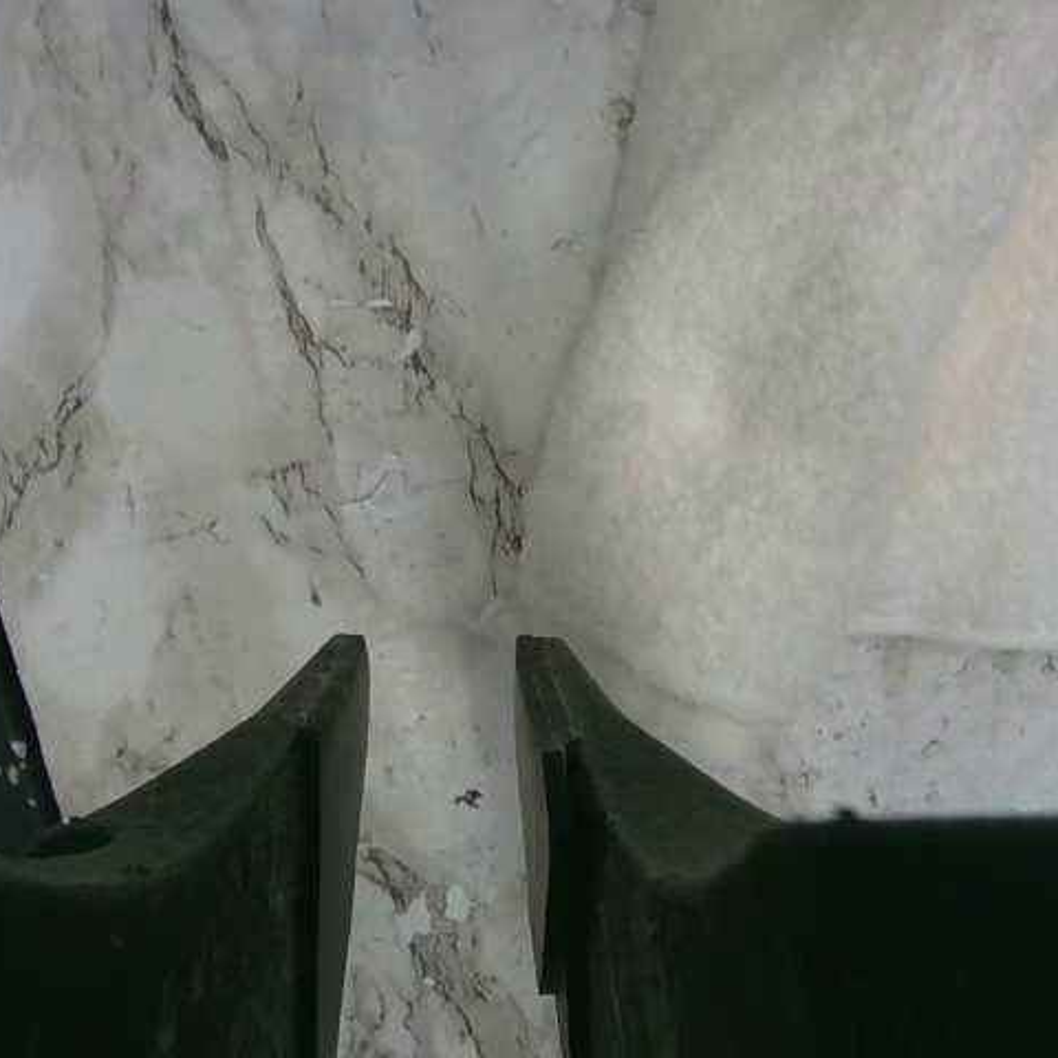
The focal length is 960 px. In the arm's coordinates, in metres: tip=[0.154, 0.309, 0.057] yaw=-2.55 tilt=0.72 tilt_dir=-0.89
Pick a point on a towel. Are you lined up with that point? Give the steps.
Towel: pixel (984, 402)
Spot straight below the gripper: (469, 589)
Error right in the picture: about 0.097 m
Error up in the picture: about 0.037 m
Picture right, in the arm's axes = (cos(yaw), sin(yaw)) = (cos(-2.55), sin(-2.55)) = (-0.830, -0.558)
Picture up, in the arm's axes = (-sin(yaw), cos(yaw)) = (0.558, -0.830)
Move = error right * picture right + error up * picture up = 0.097 * (-0.830, -0.558) + 0.037 * (0.558, -0.830) = (-0.060, -0.085) m
Target = tip + move = (0.154, 0.309) + (-0.060, -0.085) = (0.094, 0.224) m
Distance to move = sqrt((-0.060)^2 + (-0.085)^2) = 0.104 m
Lined up (within 0.02 m)? 0.104 >= 0.02, so no
